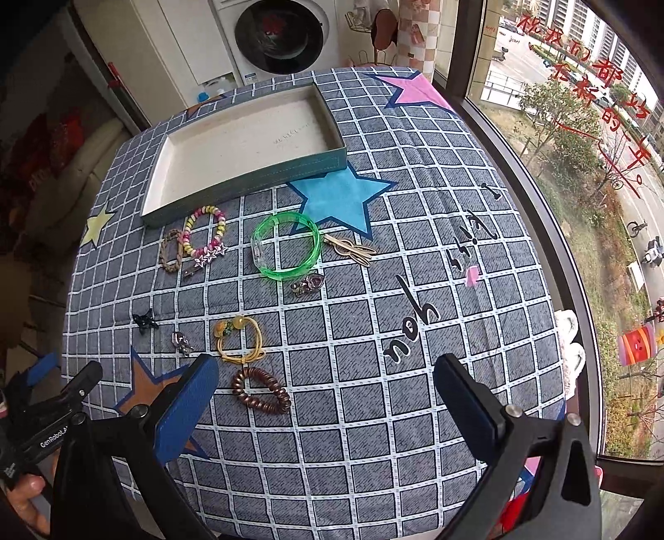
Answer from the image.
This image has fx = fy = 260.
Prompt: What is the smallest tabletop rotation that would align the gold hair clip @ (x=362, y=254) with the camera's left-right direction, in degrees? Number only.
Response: 27

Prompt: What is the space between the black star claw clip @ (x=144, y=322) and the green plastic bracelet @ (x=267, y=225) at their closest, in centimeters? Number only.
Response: 14.2

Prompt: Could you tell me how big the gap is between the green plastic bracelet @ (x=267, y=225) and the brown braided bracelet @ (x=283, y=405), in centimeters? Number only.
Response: 9.4

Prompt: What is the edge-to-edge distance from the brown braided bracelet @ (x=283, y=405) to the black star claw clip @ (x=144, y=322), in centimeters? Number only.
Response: 12.5

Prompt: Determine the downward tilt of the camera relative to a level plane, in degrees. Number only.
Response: 67

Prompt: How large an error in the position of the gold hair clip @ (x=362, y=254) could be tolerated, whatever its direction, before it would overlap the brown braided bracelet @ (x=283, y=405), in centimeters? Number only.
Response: 13.4

